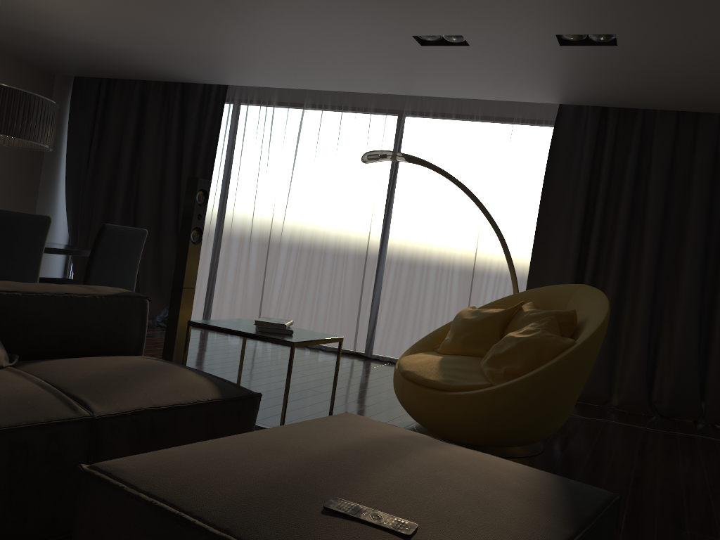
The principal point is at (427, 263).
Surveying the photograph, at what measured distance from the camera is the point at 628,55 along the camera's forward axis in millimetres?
3966

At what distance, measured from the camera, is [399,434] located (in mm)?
1996

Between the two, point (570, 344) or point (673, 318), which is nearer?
point (570, 344)

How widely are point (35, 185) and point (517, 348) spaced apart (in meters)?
5.98

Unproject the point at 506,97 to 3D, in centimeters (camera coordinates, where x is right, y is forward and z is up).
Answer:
(67, 525, 141)

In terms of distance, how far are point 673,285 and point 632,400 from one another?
40.1 inches

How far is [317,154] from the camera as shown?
20.7 feet

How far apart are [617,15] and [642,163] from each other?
2036 mm

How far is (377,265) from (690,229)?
9.37 feet

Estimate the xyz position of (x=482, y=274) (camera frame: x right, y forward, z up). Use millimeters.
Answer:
(520, 5882, -102)

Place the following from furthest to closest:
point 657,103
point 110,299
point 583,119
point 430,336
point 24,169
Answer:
point 24,169 > point 583,119 > point 657,103 > point 430,336 > point 110,299

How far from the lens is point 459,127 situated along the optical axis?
19.6 feet

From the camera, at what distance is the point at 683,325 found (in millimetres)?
5024

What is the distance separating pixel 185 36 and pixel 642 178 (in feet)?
12.7

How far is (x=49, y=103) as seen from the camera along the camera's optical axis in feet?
13.3

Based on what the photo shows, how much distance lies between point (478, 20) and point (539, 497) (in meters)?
2.99

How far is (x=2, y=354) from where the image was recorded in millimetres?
2061

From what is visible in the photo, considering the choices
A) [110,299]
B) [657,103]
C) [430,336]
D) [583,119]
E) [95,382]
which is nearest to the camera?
[95,382]

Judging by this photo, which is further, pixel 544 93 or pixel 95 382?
pixel 544 93

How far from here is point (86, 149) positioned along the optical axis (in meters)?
6.89

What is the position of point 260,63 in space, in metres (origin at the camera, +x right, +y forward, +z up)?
(-1.43, 5.28, 1.71)

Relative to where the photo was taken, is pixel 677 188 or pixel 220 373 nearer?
pixel 220 373

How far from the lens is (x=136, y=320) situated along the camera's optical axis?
9.23 ft
